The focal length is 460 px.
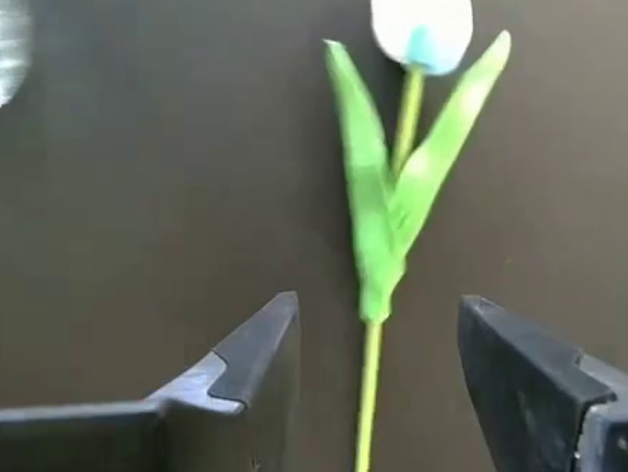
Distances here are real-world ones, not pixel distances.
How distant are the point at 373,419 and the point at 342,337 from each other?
38 millimetres

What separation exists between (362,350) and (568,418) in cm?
12.5

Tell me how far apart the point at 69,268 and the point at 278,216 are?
7.6cm

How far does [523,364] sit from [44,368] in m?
0.17

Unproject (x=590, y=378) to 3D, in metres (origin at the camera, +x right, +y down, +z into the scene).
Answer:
(0.041, 0.021, 0.065)

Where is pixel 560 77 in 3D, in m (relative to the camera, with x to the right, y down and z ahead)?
(0.101, -0.065, 0.182)

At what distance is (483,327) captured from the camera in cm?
8.8

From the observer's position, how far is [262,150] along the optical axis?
0.569ft

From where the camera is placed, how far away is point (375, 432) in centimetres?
18.8

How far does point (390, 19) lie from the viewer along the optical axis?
0.499 ft

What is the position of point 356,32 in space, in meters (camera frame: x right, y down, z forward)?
(0.016, -0.076, 0.173)

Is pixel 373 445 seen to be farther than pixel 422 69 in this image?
Yes

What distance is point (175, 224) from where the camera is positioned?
173mm

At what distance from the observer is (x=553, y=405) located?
66mm

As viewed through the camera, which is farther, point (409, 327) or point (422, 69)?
point (409, 327)

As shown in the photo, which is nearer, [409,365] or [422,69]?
[422,69]

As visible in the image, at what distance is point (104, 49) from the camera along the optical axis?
0.17 meters

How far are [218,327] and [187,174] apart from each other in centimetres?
5.8

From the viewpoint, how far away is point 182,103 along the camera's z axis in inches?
6.67

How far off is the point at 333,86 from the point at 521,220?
0.308 ft

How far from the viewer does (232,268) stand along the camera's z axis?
6.94 inches
